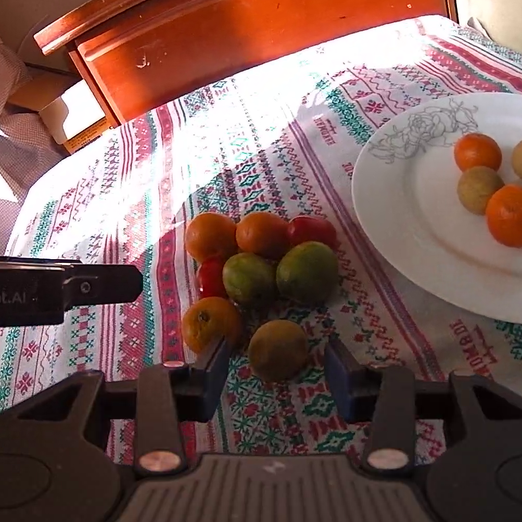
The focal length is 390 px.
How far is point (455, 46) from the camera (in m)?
0.330
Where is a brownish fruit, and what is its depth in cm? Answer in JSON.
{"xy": [278, 349], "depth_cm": 15.4}
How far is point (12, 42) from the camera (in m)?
0.596
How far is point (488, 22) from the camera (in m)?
0.331
